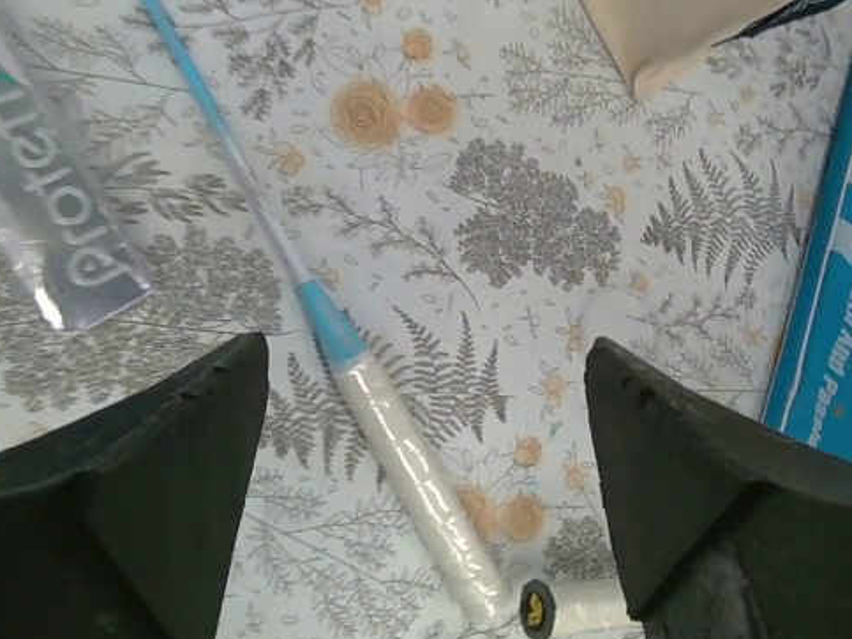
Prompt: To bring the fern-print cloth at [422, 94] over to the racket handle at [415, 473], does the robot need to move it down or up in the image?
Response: down

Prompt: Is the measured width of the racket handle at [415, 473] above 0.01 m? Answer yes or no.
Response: yes

